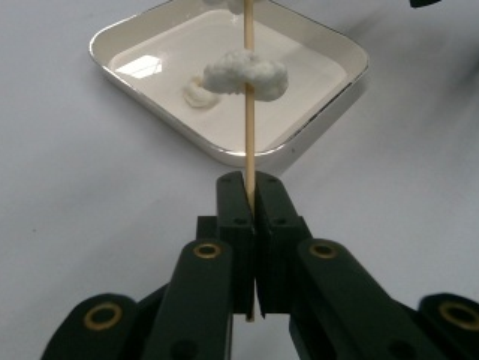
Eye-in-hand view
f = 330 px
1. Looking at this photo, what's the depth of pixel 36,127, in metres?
0.180
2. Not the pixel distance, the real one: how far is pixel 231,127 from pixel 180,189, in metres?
0.053
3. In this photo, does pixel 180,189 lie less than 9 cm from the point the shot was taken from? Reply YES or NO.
NO
